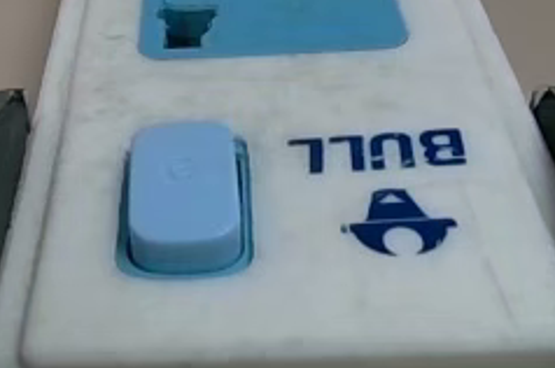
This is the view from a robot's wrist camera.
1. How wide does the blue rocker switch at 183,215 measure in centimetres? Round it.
Approx. 1 cm
